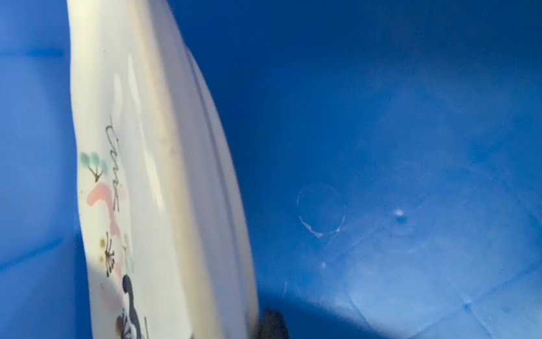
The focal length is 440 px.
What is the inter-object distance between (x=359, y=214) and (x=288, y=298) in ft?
0.158

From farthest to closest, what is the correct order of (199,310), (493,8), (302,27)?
(302,27) → (493,8) → (199,310)

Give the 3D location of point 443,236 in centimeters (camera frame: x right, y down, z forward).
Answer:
(6.1, 2.1, 16.8)

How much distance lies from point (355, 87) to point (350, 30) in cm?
2.1

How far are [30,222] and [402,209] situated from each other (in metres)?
0.174

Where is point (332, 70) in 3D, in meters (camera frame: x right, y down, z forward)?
(0.024, -0.037, 0.170)

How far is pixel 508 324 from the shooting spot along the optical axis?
166mm

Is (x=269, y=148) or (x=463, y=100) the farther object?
(x=269, y=148)

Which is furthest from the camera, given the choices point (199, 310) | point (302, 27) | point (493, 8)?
point (302, 27)

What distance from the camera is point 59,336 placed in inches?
9.67

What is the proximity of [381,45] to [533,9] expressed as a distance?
4.7cm

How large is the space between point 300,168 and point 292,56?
43 millimetres

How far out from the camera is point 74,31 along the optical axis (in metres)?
0.138

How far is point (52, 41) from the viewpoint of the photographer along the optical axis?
20.2 centimetres

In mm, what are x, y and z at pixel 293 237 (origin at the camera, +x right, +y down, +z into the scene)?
(9, 25, 192)

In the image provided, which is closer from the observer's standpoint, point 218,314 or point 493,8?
point 218,314

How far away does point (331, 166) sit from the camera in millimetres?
179

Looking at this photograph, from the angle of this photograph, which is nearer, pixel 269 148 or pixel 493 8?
pixel 493 8

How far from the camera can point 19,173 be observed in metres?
0.204

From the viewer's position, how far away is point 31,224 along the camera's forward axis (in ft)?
0.710

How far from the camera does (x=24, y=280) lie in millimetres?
219

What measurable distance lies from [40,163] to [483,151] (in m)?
0.195

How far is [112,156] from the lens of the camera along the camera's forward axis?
131mm
